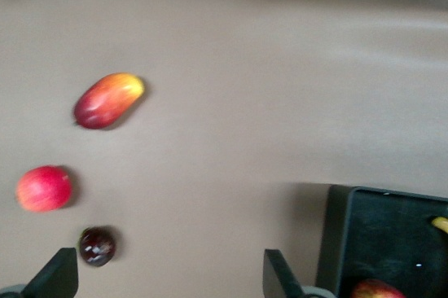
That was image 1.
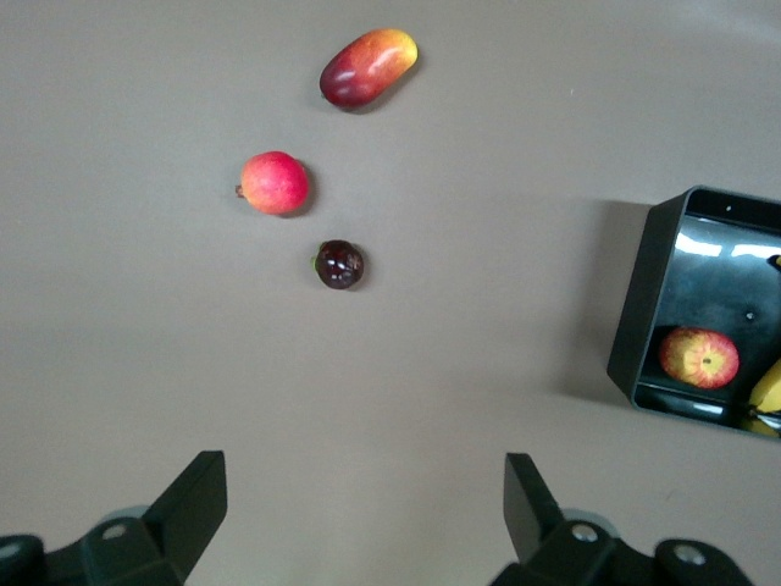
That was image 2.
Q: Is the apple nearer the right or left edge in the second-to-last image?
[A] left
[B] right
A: A
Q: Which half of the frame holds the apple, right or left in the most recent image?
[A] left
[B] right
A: B
